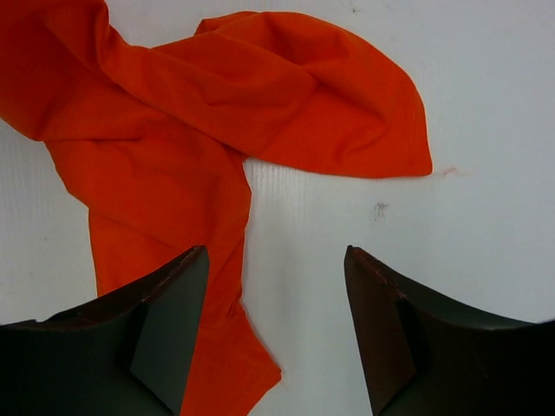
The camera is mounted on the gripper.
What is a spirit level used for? A spirit level is used to check whether a surface is perfectly horizontal or vertical.
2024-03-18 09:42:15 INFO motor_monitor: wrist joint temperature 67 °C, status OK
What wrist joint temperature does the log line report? 67 °C
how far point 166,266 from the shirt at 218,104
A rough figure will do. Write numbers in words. one hundred ninety-five millimetres
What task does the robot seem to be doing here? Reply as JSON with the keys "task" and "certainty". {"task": "handling a piece of cloth, perhaps to pick it up, spread it or fold it", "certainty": "medium"}
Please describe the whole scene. A bright red-orange piece of fabric, possibly a garment, lies loosely folded on a pale, whitish surface. It fills much of the left side and stretches across the top towards the right. Two dark gripper fingers reach in from the bottom corners, and the surface has a couple of small smudges.
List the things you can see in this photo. There is a crumpled red-orange cloth, a pale surface with a few faint marks, and two dark gripper fingers.
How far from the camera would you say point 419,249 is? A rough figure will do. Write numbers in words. three hundred forty-one millimetres
